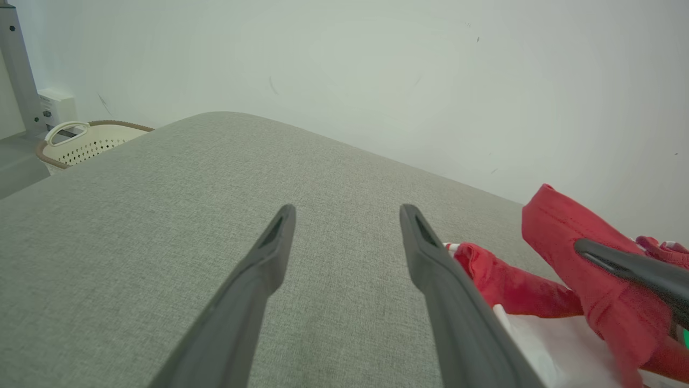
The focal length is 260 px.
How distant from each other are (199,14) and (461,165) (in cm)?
65.8

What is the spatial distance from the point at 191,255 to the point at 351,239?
0.130 m

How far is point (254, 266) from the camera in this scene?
3.12 inches

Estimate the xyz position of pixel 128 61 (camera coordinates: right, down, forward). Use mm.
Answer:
(-494, -291, 583)

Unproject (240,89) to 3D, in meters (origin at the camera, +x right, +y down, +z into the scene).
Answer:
(-0.229, -0.223, 0.589)

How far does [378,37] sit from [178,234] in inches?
19.66

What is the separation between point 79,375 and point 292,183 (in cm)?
21.3

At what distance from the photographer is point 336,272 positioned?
0.211 metres

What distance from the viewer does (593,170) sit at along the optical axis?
584mm

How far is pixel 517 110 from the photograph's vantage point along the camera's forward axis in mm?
547

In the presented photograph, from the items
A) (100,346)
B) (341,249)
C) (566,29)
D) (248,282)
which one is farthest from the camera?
(566,29)

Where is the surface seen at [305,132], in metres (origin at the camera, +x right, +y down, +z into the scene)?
(-0.064, -0.096, 0.459)

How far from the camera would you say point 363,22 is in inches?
19.97

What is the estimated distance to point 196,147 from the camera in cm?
31.7

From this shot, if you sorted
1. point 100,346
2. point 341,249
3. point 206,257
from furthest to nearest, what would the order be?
1. point 341,249
2. point 206,257
3. point 100,346

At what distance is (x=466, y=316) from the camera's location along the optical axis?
0.062m

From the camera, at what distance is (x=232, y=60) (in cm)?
56.3

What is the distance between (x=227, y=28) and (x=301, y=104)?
0.212 m

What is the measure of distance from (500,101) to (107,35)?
34.61 inches

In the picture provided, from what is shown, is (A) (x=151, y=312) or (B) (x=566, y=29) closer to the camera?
(A) (x=151, y=312)

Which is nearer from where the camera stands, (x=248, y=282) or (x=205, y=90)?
(x=248, y=282)

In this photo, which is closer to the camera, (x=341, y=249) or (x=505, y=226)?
(x=341, y=249)

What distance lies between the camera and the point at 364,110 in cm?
58.3
